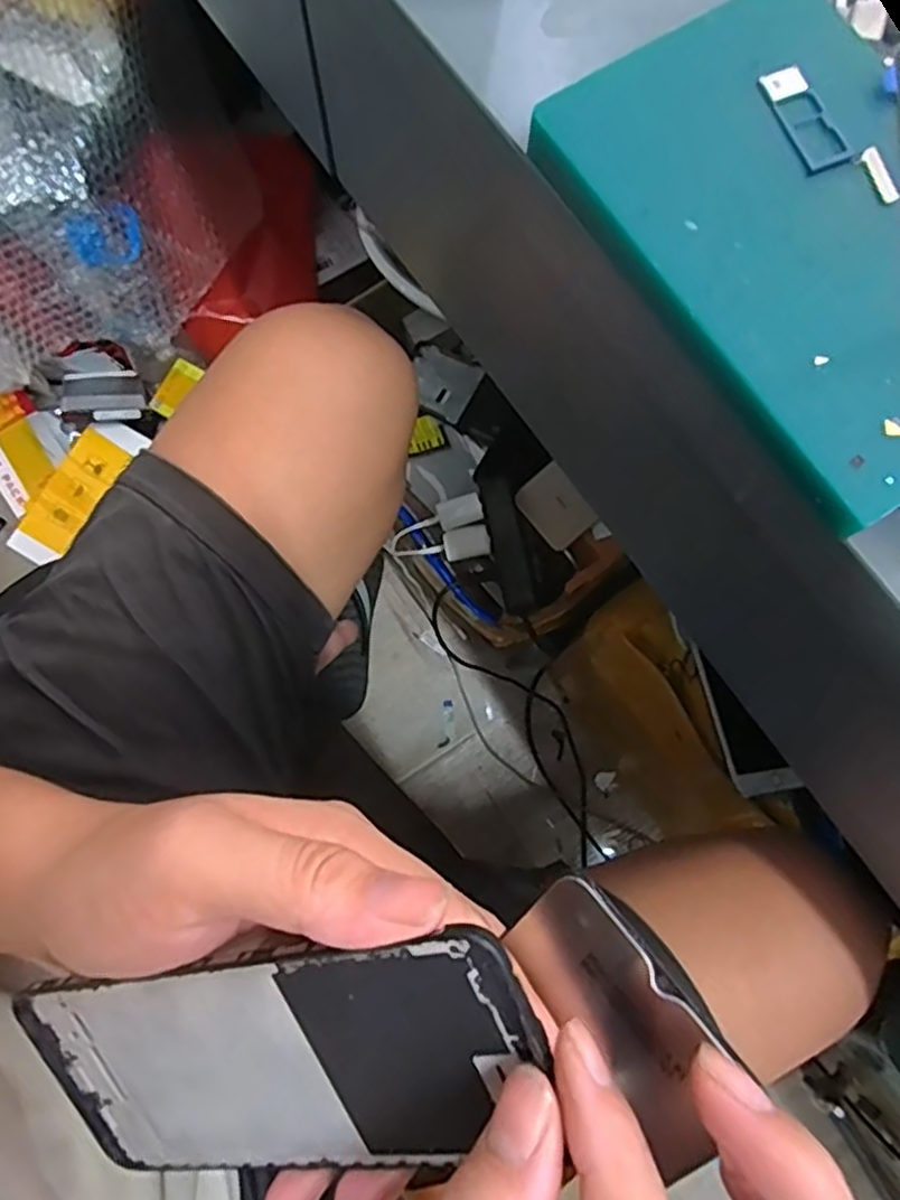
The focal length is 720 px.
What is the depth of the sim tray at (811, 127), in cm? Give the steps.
Opposite edges: (776, 70), (835, 168)
Real size ≈ 3.6 cm
Size in the image = √((835 - 776)² + (168 - 70)²) = 114 px
Distance = focal length × real size / size in the image = 720 × 3.6 / 114 = 22.7 cm
